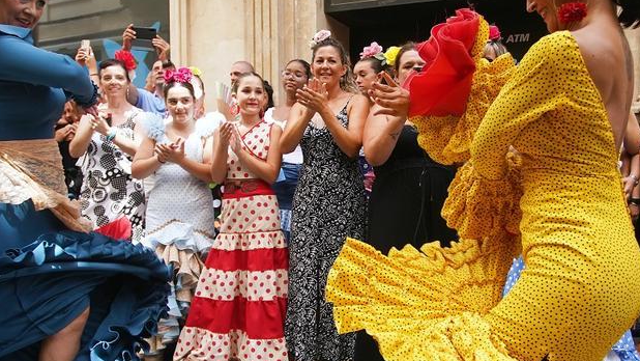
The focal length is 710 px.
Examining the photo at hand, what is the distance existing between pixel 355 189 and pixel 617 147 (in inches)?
121

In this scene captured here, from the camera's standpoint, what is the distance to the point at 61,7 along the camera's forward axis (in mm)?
11651

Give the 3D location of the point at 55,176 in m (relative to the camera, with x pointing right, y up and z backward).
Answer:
(-1.17, 0.01, -3.26)

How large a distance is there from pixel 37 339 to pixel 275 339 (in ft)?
6.94

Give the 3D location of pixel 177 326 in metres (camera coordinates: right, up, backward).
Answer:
(-1.06, -1.10, -5.36)

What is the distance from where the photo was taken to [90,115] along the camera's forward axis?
449cm

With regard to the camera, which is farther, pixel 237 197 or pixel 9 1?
pixel 237 197

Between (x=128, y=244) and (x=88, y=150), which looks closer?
(x=128, y=244)

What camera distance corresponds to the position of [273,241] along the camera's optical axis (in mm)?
5194

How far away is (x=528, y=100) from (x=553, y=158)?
176 millimetres

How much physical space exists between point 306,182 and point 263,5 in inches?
171

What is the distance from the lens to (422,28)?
9162 mm

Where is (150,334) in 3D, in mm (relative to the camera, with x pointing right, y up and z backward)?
(-808, -742, -3435)

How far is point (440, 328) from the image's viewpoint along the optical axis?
1786 millimetres

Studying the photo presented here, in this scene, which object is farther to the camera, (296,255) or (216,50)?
(216,50)

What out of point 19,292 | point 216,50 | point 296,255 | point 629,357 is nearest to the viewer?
point 19,292

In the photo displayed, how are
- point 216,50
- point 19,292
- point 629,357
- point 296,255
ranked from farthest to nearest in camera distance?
point 216,50 → point 296,255 → point 629,357 → point 19,292

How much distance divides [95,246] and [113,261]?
4.4 inches

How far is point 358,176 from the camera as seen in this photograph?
4.97 metres

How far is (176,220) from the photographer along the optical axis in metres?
5.50

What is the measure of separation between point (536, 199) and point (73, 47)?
419 inches

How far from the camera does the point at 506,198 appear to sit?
2124 millimetres

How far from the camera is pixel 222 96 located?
7.56m
